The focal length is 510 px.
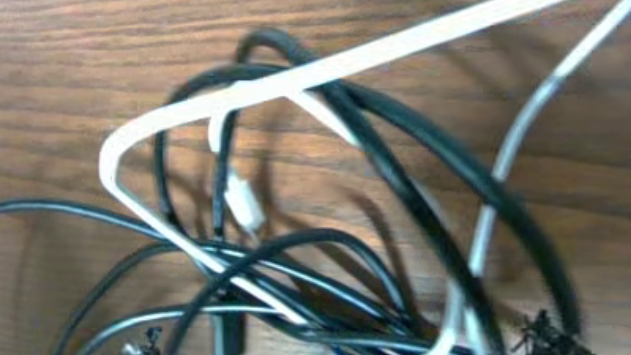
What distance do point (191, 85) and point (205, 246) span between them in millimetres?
68

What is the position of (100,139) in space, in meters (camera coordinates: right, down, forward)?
(-0.097, -0.017, 0.237)

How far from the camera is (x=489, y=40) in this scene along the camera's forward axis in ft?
0.573

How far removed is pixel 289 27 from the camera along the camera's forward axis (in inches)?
8.14

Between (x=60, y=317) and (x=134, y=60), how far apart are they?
4.73 inches

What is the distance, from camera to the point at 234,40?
216 mm

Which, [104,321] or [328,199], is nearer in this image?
[328,199]

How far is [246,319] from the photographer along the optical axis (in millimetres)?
193

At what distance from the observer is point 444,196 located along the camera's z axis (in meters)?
0.172

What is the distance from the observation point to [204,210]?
0.685ft

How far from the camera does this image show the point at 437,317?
0.544 ft

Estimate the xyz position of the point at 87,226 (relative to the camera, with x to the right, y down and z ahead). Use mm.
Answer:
(-102, 22, 232)

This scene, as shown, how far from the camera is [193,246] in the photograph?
0.197m

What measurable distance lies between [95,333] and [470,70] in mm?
187

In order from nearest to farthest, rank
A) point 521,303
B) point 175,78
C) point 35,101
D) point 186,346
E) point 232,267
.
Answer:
point 521,303
point 232,267
point 186,346
point 175,78
point 35,101

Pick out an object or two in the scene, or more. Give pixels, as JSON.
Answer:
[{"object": "cables", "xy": [294, 303]}]

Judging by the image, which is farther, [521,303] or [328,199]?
[328,199]

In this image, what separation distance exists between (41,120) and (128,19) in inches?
2.59
